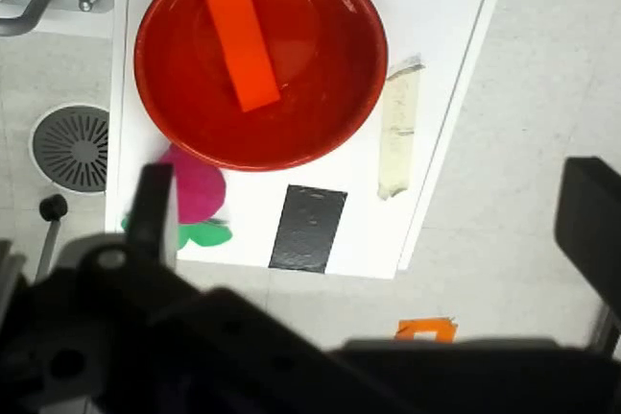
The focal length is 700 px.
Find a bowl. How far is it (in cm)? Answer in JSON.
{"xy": [326, 85], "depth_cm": 48.4}
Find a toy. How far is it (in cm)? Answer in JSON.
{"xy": [199, 191], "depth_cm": 50.8}
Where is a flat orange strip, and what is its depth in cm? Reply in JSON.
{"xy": [244, 47], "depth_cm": 47.2}
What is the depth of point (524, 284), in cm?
176.8
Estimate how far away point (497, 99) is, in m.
1.490
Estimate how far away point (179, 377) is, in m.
0.092
